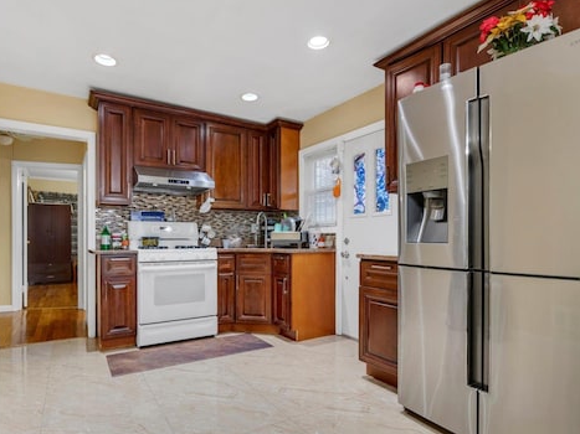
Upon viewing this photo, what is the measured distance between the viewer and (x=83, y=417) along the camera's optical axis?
1.97 m

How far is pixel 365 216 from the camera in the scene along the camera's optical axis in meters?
3.69

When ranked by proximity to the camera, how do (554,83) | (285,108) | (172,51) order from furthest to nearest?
(285,108) → (172,51) → (554,83)

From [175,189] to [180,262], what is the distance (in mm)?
873

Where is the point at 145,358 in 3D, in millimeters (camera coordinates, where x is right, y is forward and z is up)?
(-1198, 2969, -1180)

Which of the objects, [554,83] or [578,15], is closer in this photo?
[554,83]

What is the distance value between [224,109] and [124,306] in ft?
7.49

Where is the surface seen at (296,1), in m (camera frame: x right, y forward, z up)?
(0.03, 2.30, 1.29)

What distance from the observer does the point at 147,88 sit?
11.4 ft

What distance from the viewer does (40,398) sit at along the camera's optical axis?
219 centimetres

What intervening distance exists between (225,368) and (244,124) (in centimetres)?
276

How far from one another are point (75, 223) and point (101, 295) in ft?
19.8

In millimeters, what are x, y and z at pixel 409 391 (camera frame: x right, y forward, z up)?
(660, 2094, -976)

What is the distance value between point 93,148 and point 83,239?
1274 millimetres

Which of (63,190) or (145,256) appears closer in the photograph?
(145,256)

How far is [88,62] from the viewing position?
9.67ft

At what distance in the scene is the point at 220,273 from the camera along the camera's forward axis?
384 cm

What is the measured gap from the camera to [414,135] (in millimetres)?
2102

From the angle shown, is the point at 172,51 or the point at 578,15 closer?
the point at 578,15

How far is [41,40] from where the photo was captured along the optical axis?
2.62m

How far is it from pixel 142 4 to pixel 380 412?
9.22ft

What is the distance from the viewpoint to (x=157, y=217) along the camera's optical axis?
3.87m

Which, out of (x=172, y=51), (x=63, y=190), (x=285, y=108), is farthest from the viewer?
(x=63, y=190)
